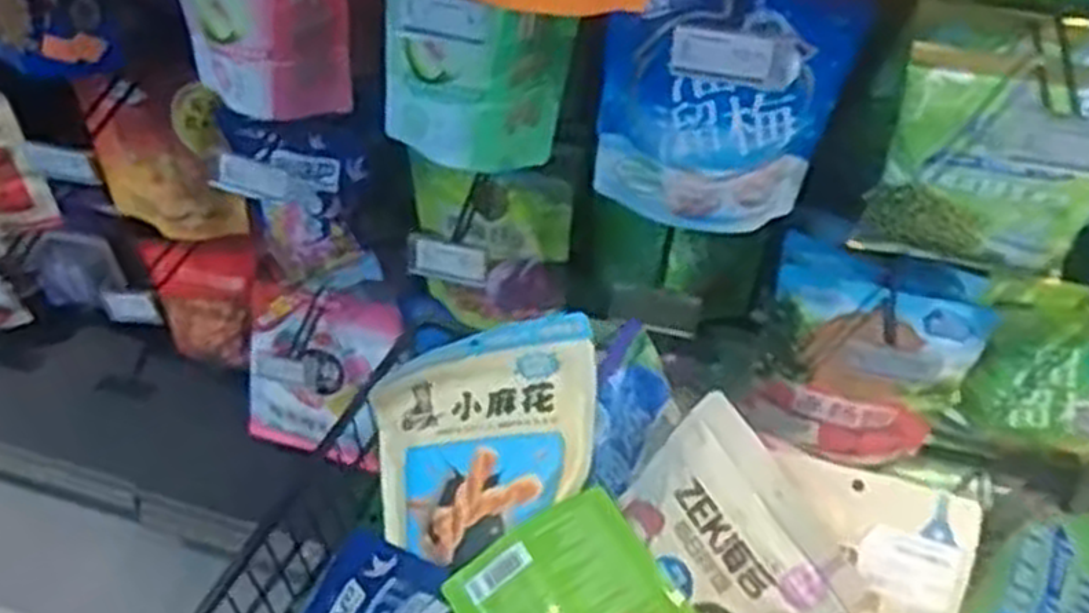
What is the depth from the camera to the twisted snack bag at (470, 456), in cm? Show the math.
Edge pixels: (462, 338), (462, 563)
True span across the line of sight ≈ 17.9 cm
Apparent span = 563 − 338 = 225 px
Focal length ≈ 1050 px
Distance = focal length × true span ÷ apparent span = 1050 × 17.9 ÷ 225 = 83.5 cm
